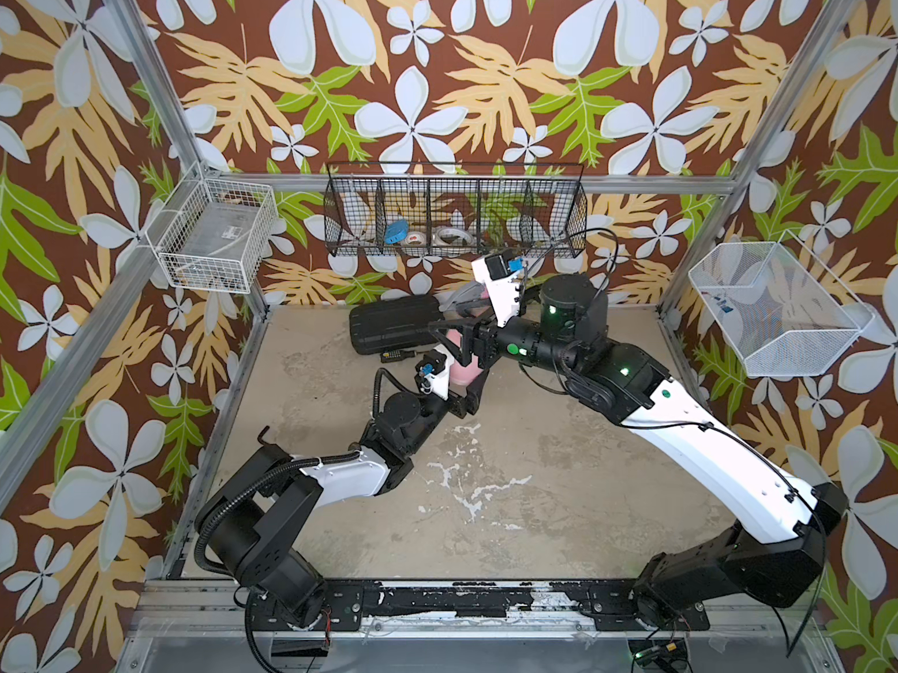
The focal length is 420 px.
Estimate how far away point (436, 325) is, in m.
0.578
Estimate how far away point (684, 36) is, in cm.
75.3
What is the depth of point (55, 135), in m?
0.600
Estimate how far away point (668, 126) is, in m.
0.878
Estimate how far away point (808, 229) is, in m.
0.775
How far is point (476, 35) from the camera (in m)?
0.746
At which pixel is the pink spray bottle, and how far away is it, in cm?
(460, 375), 75.1 cm
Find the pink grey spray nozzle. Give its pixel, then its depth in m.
(468, 299), 0.650 m
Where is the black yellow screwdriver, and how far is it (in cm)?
(388, 356), 109.3 cm
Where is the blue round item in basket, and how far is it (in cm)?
(395, 232), 97.0 cm
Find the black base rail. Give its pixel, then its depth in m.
(344, 608), 0.752 m
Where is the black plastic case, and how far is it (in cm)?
(393, 323), 111.6 cm
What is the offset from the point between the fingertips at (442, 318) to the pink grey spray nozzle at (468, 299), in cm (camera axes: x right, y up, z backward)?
4.1, 3.1, -3.1
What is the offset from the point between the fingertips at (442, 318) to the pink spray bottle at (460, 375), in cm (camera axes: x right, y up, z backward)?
3.2, -9.2, -13.1
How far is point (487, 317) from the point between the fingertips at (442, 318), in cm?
9.4
